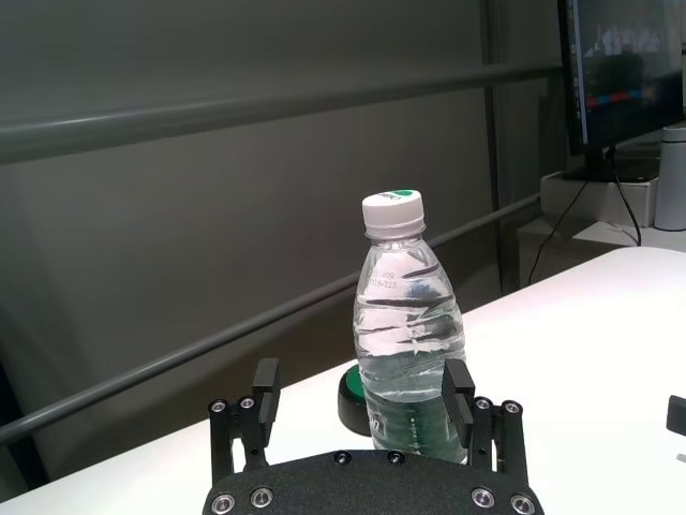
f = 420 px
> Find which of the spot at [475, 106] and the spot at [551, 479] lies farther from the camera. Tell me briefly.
The spot at [475, 106] sits farther back.
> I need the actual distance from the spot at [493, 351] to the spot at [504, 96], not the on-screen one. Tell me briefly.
I get 114 cm.
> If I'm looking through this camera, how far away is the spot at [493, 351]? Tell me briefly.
It's about 45 cm away.
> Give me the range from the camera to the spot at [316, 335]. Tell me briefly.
The camera is 102 cm from the spot at [316, 335].
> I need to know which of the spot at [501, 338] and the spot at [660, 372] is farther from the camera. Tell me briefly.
The spot at [501, 338] is farther.
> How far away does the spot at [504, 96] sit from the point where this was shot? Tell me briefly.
134 cm from the camera.
